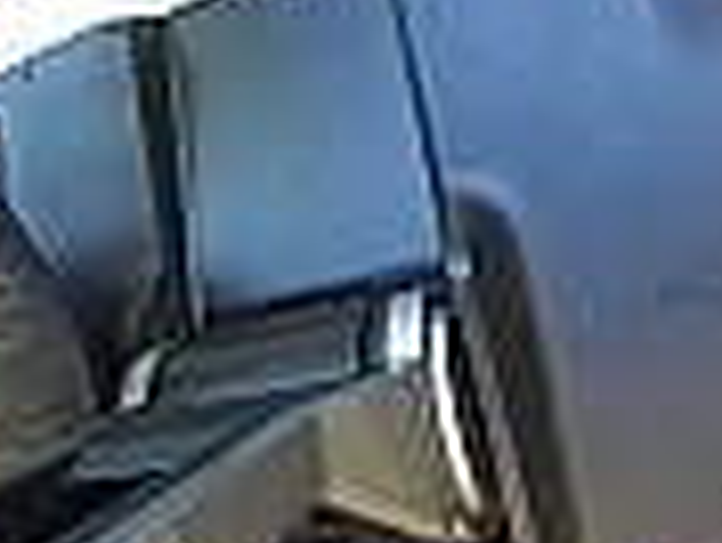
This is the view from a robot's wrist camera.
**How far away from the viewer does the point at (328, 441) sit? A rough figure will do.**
About 270 mm.

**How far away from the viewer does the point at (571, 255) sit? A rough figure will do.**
About 401 mm.

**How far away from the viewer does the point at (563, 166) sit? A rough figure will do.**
About 408 mm.

